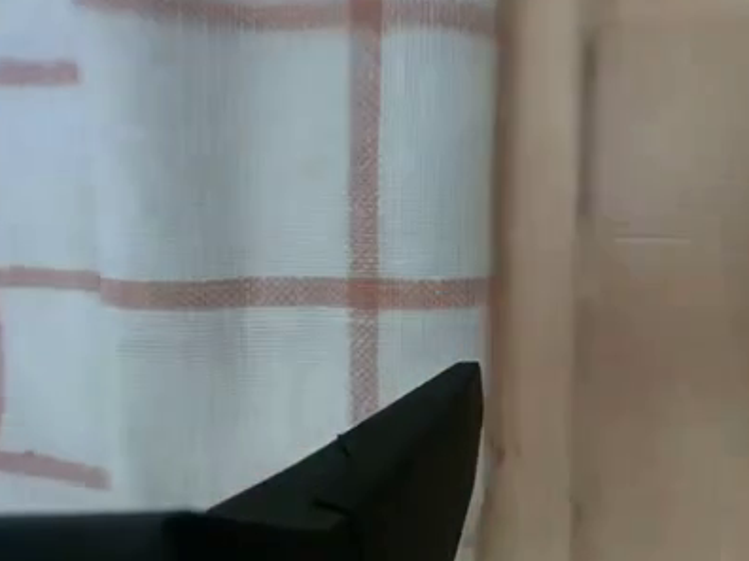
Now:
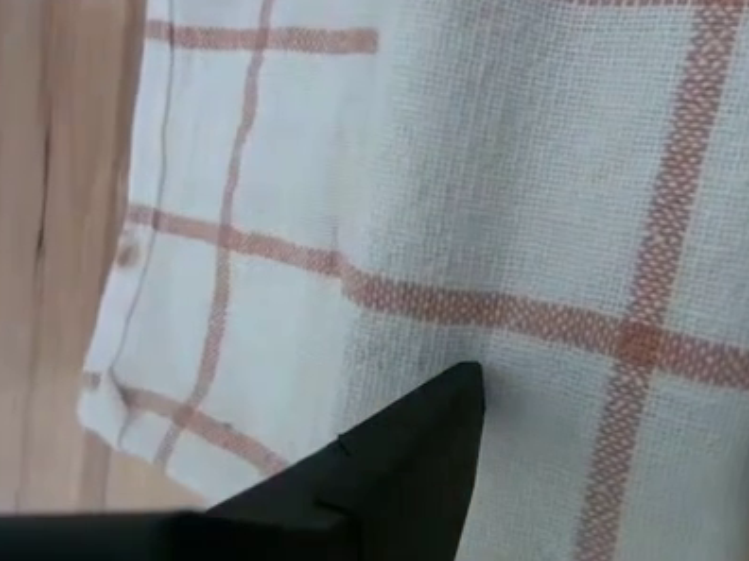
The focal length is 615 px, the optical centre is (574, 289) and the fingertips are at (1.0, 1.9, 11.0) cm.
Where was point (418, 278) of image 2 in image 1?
[167, 277]
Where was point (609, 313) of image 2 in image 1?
[337, 275]
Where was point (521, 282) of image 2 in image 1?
[261, 265]
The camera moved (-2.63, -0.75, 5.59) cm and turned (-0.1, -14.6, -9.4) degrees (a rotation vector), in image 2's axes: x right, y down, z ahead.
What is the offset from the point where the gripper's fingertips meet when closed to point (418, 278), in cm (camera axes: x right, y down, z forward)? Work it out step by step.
Same point in image 1: (167, 277)
Lens distortion: too large to triangulate
Depth ~ 11.1 cm
Right of the camera = (x - centre x) * depth / focal length = (418 - 574) * 11.1 / 615 = -2.8 cm
Down from the camera = (y - centre y) * depth / focal length = (278 - 289) * 11.1 / 615 = -0.2 cm
Offset = (right, down, depth) - fingertips = (-2.8, -0.2, 11.1) - (1.0, 1.9, 11.0) = (-3.8, -2.1, 0.1) cm
Is that point where the fingertips would close? no
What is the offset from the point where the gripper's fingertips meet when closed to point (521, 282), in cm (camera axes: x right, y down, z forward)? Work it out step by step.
Same point in image 1: (261, 265)
Lens distortion: small
Without the rotation = (261, 265) rotated by (0.1, 14.6, 9.4) degrees = (446, 232)
Parallax in x = 446 - 521 = -75 px
Pixels from centre = 446 - 574 = -128 px
Depth = (focal length * move right - pixels from centre * move ahead) / parallax = (615 * (-2.63) - (-128) * 5.59) / (-75) = (-1617.45 - (-715.52)) / (-75) = -901.93 / (-75) = 12.0 cm
Right of the camera = (x - centre x) * depth / focal length = (521 - 574) * 12.0 / 615 = -1.0 cm
Down from the camera = (y - centre y) * depth / focal length = (282 - 289) * 12.0 / 615 = -0.1 cm
Offset = (right, down, depth) - fingertips = (-1.0, -0.1, 12.0) - (1.0, 1.9, 11.0) = (-2.0, -2.0, 1.0) cm
Is that point where the fingertips would close? no
